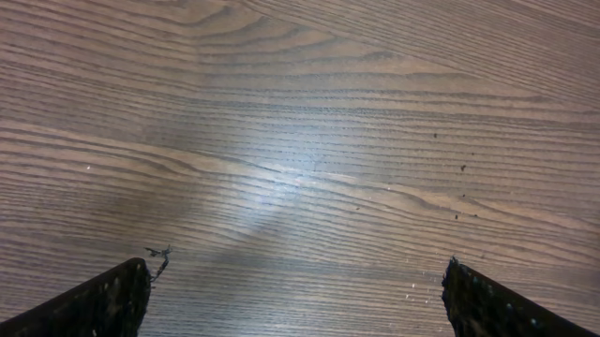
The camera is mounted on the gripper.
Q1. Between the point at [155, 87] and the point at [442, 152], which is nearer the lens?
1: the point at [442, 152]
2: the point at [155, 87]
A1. 2

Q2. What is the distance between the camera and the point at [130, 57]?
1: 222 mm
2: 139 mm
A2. 1

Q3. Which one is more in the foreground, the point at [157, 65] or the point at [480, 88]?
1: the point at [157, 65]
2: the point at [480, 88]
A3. 1

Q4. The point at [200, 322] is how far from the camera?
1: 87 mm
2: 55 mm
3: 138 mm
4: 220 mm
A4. 4

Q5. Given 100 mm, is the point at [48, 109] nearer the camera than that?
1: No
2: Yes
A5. 1

